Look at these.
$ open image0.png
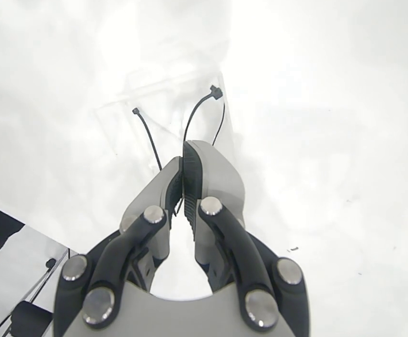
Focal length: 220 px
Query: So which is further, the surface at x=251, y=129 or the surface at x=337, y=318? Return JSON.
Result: {"result": "surface at x=337, y=318"}
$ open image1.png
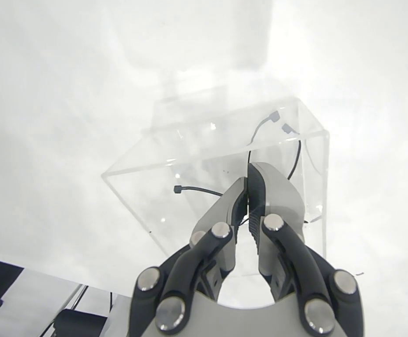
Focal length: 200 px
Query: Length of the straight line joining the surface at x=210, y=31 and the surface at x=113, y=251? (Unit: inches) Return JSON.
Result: {"result_in": 8.0}
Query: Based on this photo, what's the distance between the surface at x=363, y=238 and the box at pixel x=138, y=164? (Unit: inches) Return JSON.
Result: {"result_in": 7.5}
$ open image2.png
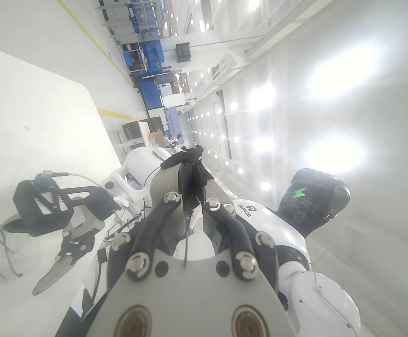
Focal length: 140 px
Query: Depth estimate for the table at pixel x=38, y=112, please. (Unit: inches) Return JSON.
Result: {"result_in": 16.0}
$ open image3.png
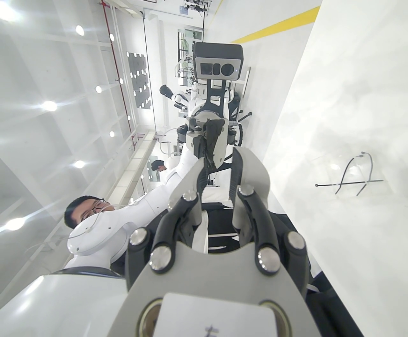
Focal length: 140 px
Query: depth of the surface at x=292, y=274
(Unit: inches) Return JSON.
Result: {"result_in": 2.3}
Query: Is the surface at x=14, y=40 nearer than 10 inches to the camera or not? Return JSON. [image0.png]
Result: {"result": true}
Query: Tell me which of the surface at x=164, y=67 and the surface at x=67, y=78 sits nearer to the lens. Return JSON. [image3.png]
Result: {"result": "surface at x=67, y=78"}
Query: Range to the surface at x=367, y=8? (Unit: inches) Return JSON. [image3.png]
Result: {"result_in": 10.3}
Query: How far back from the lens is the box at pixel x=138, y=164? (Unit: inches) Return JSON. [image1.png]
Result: {"result_in": 5.6}
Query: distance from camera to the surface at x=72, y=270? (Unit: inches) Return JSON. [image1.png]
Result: {"result_in": 9.3}
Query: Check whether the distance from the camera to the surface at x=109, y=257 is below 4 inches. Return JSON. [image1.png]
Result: {"result": false}
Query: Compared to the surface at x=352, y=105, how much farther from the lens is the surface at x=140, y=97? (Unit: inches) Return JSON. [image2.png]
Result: {"result_in": 136.3}
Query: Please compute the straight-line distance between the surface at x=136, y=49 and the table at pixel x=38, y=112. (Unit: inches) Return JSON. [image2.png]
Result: {"result_in": 249.0}
